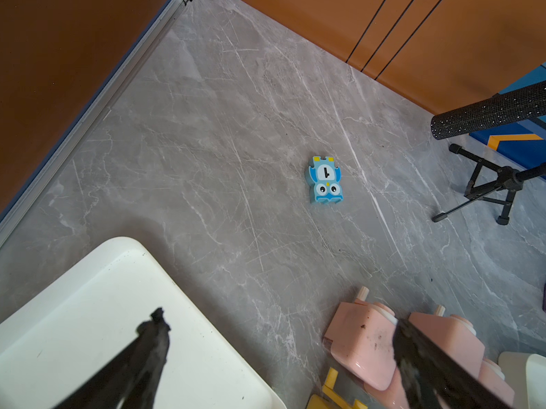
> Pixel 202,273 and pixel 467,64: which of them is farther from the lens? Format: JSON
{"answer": "pixel 467,64"}
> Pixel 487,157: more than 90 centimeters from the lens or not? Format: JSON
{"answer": false}
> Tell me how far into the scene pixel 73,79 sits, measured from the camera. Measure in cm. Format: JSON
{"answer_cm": 33}
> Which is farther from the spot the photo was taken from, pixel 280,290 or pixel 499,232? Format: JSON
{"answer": "pixel 499,232"}
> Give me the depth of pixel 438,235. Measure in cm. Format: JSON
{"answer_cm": 40}
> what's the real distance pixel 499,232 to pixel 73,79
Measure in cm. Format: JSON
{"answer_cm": 76}
